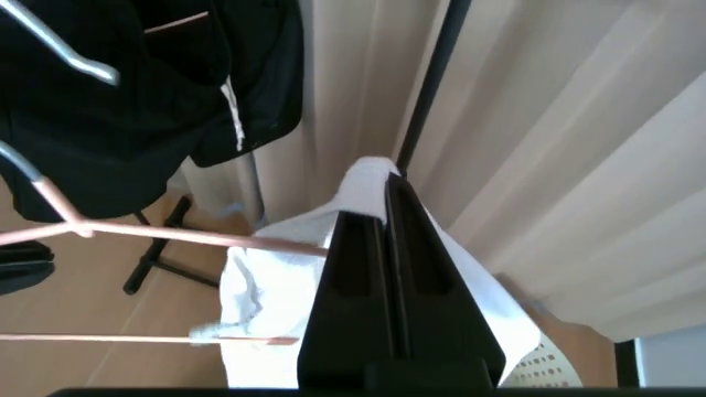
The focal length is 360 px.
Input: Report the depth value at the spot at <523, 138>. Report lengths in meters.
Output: It's 0.638m away.
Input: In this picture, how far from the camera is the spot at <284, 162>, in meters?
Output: The camera is 0.991m from the spot at <284, 162>.
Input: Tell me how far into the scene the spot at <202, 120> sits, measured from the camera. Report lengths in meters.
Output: I'd say 0.620m.
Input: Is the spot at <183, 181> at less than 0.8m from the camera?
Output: No
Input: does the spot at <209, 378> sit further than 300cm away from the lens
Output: No
